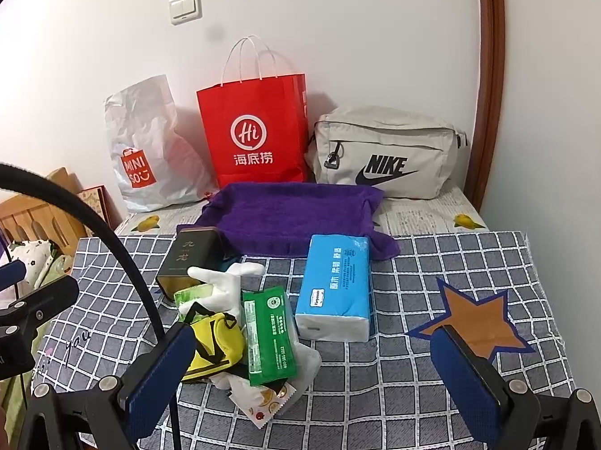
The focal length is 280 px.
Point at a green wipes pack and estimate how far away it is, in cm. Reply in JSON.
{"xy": [269, 336], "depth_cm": 31.2}
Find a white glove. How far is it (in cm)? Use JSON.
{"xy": [223, 284], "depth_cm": 35.0}
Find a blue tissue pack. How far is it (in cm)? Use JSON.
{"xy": [336, 287], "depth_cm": 33.8}
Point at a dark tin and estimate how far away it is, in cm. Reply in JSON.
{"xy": [189, 260], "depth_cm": 39.0}
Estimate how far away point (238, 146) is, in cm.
59.4
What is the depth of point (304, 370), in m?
0.288
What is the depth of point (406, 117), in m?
0.583
